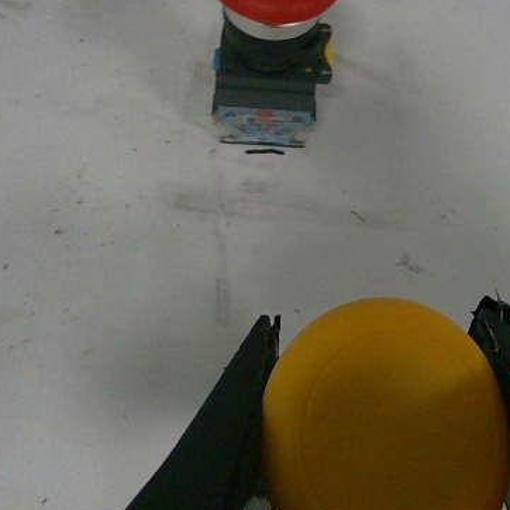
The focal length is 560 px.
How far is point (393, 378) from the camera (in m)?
0.077
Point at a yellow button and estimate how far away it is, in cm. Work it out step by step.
Position in the image: (385, 433)
Edge pixels: (264, 413), (505, 413)
Apparent span = 505 - 264 = 241 px
Actual span ≈ 3.4 cm
Depth = focal length · actual span / apparent span = 560 · 3.4 / 241 = 7.9 cm
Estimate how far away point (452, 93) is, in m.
0.236
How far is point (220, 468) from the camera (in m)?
0.066
